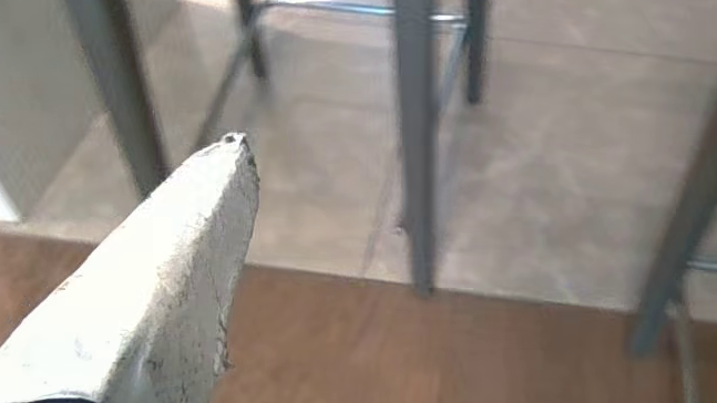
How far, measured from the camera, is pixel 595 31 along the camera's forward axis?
1.362m

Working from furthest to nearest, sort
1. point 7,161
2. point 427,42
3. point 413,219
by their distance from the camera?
1. point 7,161
2. point 413,219
3. point 427,42

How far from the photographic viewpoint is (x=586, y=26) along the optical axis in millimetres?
1375

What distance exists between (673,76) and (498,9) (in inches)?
14.99

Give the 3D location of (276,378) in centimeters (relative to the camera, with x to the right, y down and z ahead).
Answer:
(-9.6, 21.9, 92.0)

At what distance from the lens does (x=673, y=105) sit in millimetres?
1205

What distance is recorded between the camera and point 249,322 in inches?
38.53

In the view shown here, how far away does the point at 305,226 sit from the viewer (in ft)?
3.547

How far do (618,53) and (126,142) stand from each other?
2.955 ft

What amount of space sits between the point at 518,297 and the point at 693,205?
13.29 inches

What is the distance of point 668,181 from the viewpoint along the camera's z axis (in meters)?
1.094

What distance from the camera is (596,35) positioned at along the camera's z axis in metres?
1.357

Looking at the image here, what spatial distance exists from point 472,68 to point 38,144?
665 millimetres

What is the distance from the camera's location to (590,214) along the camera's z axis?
1.056m

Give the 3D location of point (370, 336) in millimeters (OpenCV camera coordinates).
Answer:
(20, 175, 949)

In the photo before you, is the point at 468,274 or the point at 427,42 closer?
the point at 427,42

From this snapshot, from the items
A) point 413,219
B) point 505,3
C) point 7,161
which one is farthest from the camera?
point 505,3

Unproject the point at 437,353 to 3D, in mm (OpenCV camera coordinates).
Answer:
(104, 196, 923)

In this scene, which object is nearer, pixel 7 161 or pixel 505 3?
pixel 7 161

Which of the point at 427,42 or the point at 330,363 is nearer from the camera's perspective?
the point at 427,42

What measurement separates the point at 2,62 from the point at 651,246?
0.932m

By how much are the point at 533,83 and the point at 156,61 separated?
2.240ft

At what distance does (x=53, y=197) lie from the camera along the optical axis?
3.771 ft
